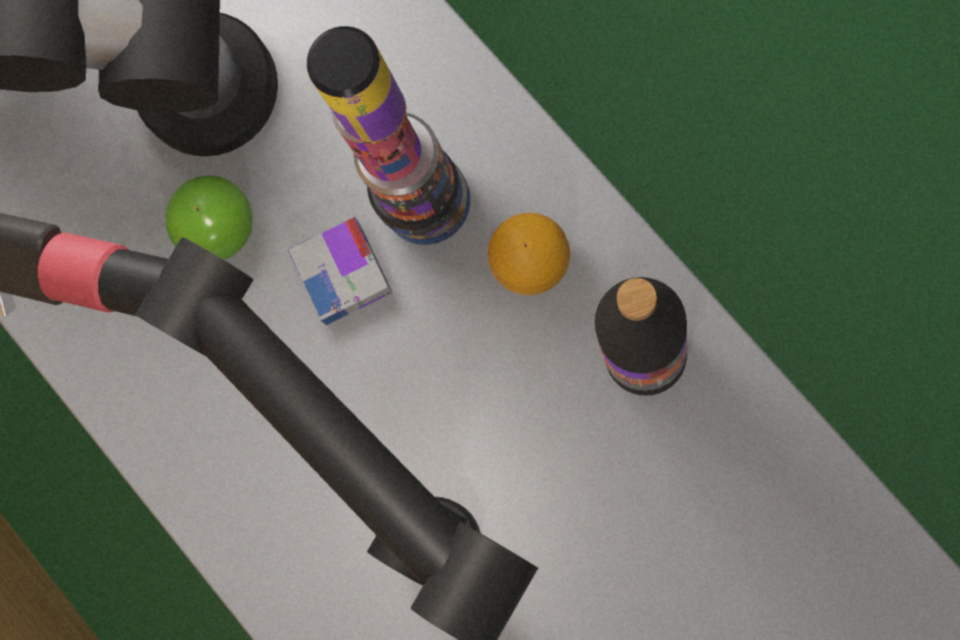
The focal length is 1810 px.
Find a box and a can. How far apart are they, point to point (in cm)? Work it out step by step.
Box: pixel (340, 271), depth ≈ 169.2 cm
Can: pixel (356, 84), depth ≈ 127.8 cm
Gap across the image ≈ 12.8 cm
Depth gap = 169.2 - 127.8 = 41.4 cm
Straight-line distance = sqrt(gap across the image^2 + depth gap^2) = sqrt(12.8^2 + 41.4^2) = 43.3 cm
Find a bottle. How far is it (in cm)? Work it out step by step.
Position in the image: (642, 335)
Opposite edges: (597, 336), (686, 336)
Size in pixels = 686 - 597 = 89 px
True size ≈ 7.3 cm
Distance = focal length * true size / size in pixels = 1810 * 7.3 / 89 = 148.5 cm
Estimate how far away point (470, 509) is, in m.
1.669
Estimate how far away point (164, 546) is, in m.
2.590
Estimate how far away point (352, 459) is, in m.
1.236
